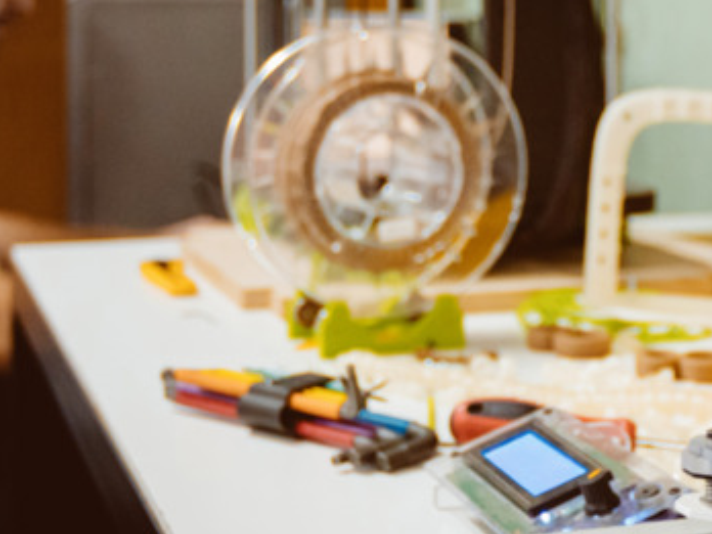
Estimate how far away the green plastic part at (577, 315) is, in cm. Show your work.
Opposite edges: (517, 312), (710, 330)
Actual span ≈ 18.3 cm
Apparent span = √((710 − 517)² + (330 − 312)²) = 194 px
Focal length ≈ 1540 px
Depth = focal length × actual span / apparent span = 1540 × 18.3 / 194 = 145.3 cm
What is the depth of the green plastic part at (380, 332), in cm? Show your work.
Opposite edges: (312, 333), (463, 322)
Actual span ≈ 13.1 cm
Apparent span = √((463 − 312)² + (333 − 322)²) = 151 px
Depth = focal length × actual span / apparent span = 1540 × 13.1 / 151 = 133.6 cm
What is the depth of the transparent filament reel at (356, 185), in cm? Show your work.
Opposite edges: (220, 167), (527, 167)
Actual span ≈ 27.6 cm
Apparent span = 527 − 220 = 307 px
Depth = focal length × actual span / apparent span = 1540 × 27.6 / 307 = 138.4 cm
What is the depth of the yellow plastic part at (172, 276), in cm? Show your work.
Opposite edges: (141, 263), (197, 293)
Actual span ≈ 6.8 cm
Apparent span = √((197 − 141)² + (293 − 263)²) = 64 px
Depth = focal length × actual span / apparent span = 1540 × 6.8 / 64 = 163.6 cm
